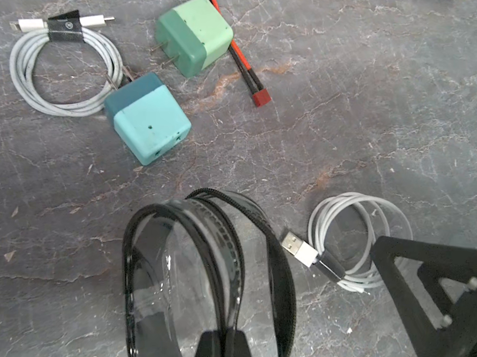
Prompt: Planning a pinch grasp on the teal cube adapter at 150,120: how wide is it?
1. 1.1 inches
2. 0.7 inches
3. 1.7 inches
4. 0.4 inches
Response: 3.

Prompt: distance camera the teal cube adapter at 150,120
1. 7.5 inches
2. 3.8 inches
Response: 1.

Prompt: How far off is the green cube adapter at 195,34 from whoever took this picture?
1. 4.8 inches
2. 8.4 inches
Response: 2.

